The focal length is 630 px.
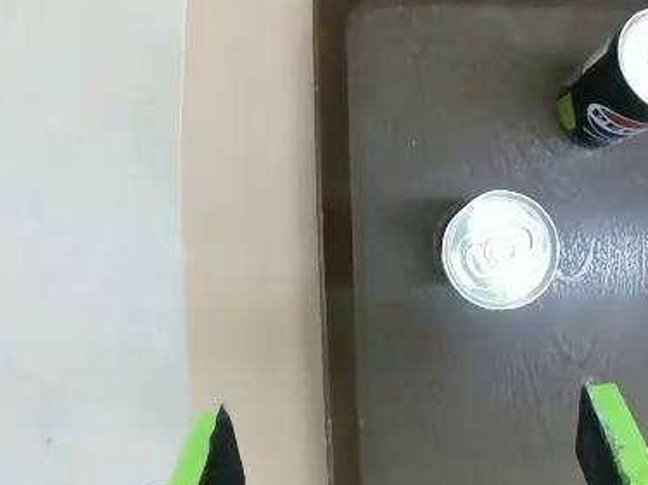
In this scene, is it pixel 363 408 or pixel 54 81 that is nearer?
pixel 363 408

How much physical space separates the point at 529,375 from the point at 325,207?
0.547ft

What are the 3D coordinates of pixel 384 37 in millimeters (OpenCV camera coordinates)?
(37, -132, 385)

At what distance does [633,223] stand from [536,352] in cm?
10.5

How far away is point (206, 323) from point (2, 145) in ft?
2.261

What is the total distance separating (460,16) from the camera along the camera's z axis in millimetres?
380

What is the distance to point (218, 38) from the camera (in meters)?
0.397

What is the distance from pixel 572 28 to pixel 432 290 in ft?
0.643

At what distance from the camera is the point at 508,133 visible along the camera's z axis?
1.238 ft

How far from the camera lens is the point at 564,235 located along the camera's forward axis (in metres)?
0.374

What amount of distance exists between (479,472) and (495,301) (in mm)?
174

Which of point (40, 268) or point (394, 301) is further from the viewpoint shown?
point (40, 268)

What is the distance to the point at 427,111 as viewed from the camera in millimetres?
383

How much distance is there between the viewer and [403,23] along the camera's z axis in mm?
384

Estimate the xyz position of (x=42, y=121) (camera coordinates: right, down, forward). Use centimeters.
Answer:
(-43.7, -18.2, 89.0)

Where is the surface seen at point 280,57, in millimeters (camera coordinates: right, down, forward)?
(-29, -119, 392)

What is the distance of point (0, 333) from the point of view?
893 mm

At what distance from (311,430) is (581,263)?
203 millimetres

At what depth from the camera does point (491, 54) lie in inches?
14.89

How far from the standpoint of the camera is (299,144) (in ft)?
1.286

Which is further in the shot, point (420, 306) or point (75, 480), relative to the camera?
point (75, 480)
